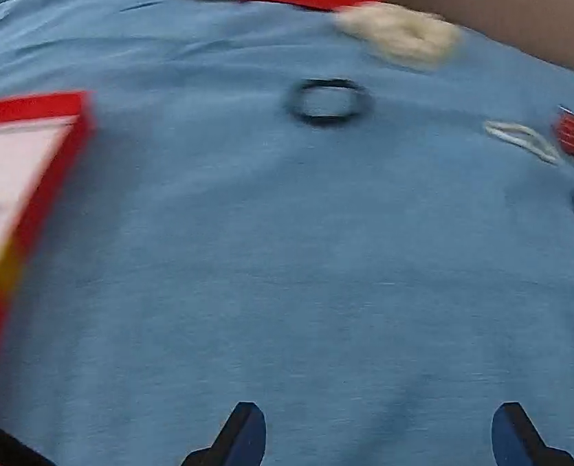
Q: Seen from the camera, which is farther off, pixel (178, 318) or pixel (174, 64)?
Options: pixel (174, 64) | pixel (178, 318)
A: pixel (174, 64)
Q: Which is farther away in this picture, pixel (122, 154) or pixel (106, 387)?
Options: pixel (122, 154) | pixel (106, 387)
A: pixel (122, 154)
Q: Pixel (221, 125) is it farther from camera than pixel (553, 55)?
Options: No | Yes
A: No
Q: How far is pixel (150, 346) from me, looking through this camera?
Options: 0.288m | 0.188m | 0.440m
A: 0.188m
